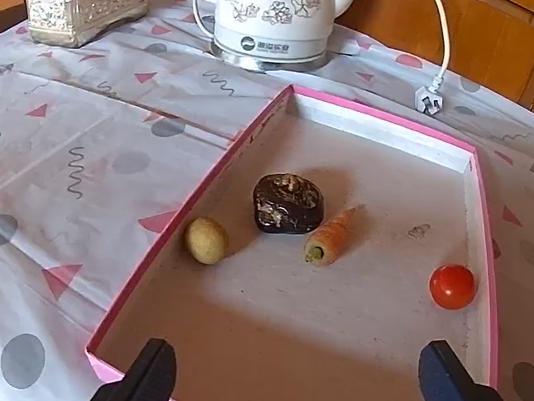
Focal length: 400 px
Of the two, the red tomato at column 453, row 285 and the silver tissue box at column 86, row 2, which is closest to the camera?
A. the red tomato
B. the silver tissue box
A. the red tomato
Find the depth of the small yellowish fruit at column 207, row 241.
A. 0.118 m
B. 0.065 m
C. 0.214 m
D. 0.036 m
C. 0.214 m
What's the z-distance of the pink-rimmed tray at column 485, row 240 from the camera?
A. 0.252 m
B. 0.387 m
A. 0.252 m
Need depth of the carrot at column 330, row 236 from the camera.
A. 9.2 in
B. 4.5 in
A. 9.2 in
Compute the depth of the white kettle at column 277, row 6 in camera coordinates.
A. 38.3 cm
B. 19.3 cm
A. 38.3 cm
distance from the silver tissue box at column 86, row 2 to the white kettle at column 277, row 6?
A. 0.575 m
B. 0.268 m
B. 0.268 m
